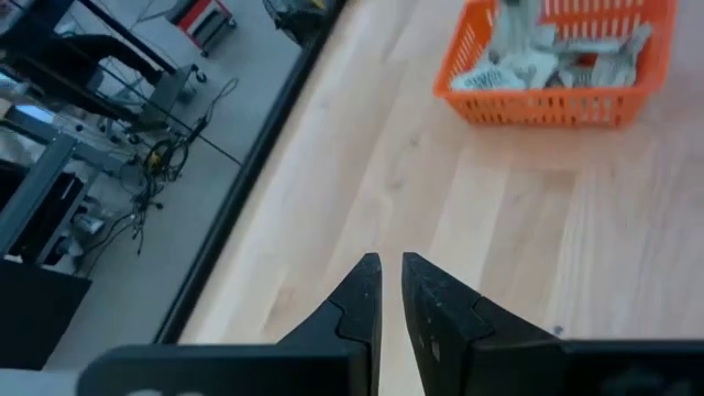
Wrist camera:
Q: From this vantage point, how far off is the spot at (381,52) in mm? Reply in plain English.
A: The estimated depth of the spot at (381,52) from the camera is 446mm.
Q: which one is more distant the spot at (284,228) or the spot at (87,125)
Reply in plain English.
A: Of the pair the spot at (284,228) and the spot at (87,125), the one farther out is the spot at (87,125).
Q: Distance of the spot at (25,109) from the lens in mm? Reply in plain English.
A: The spot at (25,109) has a depth from the camera of 2127mm.
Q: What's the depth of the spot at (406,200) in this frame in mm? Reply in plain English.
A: Measured from the camera, the spot at (406,200) is 333mm away.
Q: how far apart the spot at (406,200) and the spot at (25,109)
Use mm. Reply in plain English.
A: The vector from the spot at (406,200) to the spot at (25,109) has a length of 2767mm.
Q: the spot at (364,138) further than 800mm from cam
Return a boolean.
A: False
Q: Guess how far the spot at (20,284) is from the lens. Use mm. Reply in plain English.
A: The distance between the lens and the spot at (20,284) is 1909mm.
